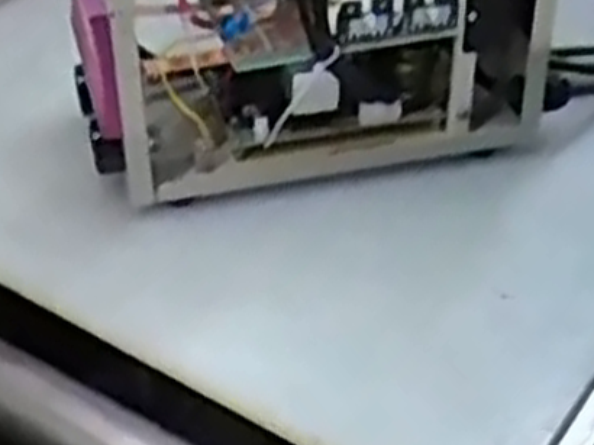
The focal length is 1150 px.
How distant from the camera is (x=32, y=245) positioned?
759 mm

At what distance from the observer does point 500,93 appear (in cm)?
82.3

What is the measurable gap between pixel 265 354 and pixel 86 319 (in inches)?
4.79

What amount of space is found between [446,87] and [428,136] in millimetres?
39

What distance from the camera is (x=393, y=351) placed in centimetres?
68.0

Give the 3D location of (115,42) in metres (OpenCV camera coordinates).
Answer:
(-0.110, -0.109, 0.690)

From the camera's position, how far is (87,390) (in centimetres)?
66.2

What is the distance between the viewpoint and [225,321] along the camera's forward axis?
2.314 feet

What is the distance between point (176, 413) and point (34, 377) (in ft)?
0.28

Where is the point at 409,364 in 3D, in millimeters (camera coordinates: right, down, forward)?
(64, 81, 674)

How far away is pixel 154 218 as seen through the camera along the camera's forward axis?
0.75 meters

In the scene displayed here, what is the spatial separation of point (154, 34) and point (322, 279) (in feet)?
0.72

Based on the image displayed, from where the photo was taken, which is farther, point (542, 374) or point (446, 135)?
point (446, 135)

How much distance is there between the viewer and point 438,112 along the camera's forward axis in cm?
82.3

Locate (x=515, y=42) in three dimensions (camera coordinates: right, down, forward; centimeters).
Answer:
(14.9, -12.3, 79.1)

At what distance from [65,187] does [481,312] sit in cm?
28.5

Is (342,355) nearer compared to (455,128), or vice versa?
(342,355)

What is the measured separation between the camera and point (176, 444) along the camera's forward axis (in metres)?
0.63

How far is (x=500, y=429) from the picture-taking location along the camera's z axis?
2.062ft

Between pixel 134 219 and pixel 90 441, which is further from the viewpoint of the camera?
pixel 134 219

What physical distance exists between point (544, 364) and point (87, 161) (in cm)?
32.5
